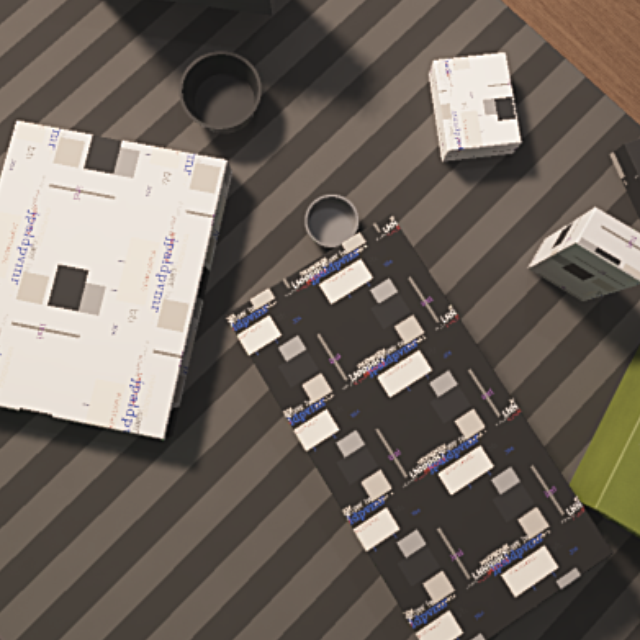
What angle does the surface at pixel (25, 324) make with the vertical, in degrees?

90°

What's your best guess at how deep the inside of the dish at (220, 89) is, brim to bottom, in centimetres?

2.0 centimetres

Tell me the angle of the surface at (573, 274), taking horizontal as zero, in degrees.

90°

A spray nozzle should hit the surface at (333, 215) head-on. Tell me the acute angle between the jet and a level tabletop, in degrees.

90°

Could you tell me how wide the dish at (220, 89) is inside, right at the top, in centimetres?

5.2 centimetres

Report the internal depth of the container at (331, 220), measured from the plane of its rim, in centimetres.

1.4 centimetres

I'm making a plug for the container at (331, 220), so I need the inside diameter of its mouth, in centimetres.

3.3 centimetres

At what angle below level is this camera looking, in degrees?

85°

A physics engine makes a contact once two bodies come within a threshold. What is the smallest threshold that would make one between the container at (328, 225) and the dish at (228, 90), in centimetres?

7.2 centimetres

